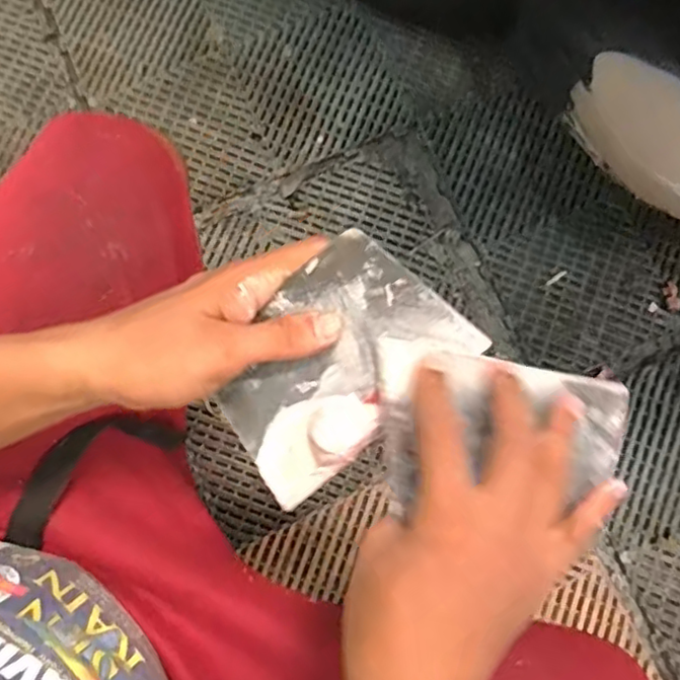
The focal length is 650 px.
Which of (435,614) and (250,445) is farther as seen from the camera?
(250,445)

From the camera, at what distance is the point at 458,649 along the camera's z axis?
11.35 inches

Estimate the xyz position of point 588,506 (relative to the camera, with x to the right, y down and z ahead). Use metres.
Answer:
(0.130, 0.087, 0.337)

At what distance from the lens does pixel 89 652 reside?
37.1 cm

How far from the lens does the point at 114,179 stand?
0.471 meters

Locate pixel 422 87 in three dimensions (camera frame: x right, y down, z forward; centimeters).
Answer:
(11.3, -34.8, 90.6)

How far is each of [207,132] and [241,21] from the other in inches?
6.70

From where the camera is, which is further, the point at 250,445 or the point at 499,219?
the point at 499,219

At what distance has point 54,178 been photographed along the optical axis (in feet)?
1.537

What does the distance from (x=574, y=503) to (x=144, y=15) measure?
899 millimetres

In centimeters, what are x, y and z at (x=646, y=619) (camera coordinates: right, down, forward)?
(36.7, 33.6, 76.9)

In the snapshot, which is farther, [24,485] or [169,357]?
[24,485]

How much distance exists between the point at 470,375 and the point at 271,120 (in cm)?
65.3

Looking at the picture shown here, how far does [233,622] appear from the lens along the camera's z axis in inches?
18.16

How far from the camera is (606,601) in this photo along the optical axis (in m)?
0.771

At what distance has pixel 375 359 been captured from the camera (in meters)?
0.354

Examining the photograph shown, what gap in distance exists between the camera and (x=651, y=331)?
2.769 feet

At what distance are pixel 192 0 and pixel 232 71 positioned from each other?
129 millimetres

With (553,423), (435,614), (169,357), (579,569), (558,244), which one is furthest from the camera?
(558,244)

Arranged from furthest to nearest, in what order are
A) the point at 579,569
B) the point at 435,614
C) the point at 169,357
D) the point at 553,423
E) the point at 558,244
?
the point at 558,244 → the point at 579,569 → the point at 553,423 → the point at 169,357 → the point at 435,614

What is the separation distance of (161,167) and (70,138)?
69 mm

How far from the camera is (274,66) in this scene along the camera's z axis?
908 mm

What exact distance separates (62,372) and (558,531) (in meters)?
0.263
